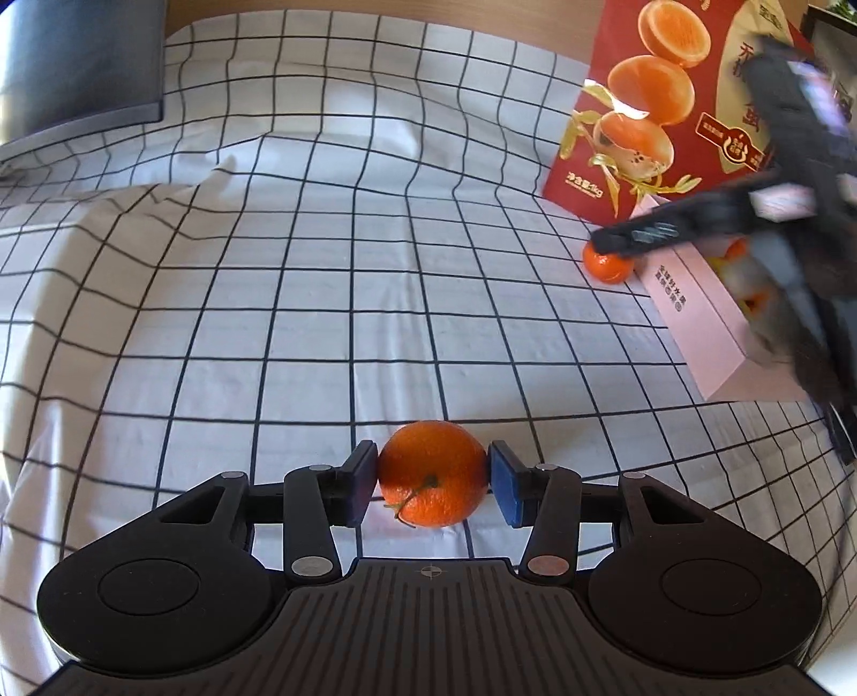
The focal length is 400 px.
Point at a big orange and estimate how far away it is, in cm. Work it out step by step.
Position in the image: (433, 467)
Endpoints: (432, 421), (432, 527)
Span in the image = 527 - 421 = 106 px
Real span ≈ 3.8 cm
Distance from the camera = focal length * real span / span in the image = 400 * 3.8 / 106 = 14.3 cm
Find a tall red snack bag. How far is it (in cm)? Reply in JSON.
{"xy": [664, 119], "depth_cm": 29.0}
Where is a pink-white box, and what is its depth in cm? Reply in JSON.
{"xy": [730, 365], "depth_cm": 22.8}
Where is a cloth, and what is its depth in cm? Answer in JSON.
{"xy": [328, 255], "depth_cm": 27.3}
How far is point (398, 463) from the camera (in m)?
0.133
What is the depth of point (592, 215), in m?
0.389
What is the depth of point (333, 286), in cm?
25.2
